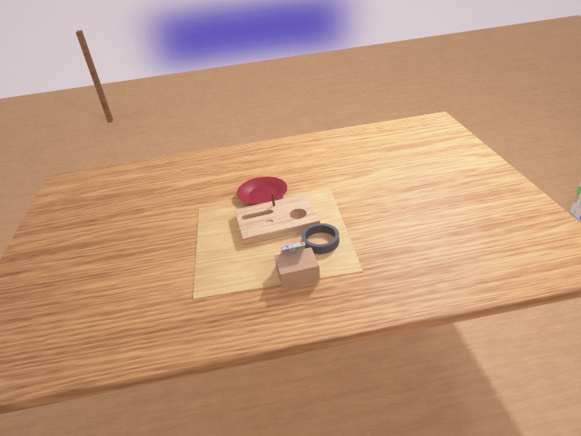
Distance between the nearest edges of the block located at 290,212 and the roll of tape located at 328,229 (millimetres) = 9
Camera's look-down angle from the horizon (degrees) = 36
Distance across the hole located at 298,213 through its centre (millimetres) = 47
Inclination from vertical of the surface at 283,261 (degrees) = 90
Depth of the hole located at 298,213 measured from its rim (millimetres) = 21
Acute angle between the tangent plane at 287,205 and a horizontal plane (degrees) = 0
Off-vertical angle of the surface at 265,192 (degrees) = 90
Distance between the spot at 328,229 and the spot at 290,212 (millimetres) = 124
